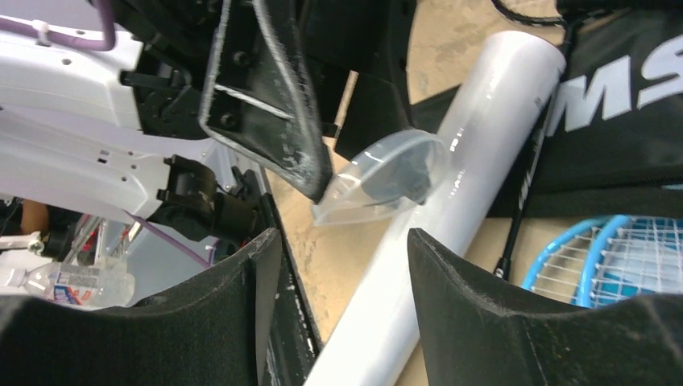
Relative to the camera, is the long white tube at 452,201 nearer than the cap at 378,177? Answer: No.
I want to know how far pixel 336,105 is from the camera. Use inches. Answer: 9 inches.
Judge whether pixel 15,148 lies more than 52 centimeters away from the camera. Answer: No.
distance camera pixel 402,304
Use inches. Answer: 10 inches.
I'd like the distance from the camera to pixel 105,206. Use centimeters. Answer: 39 centimeters.
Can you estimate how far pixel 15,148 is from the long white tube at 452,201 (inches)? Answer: 16 inches.
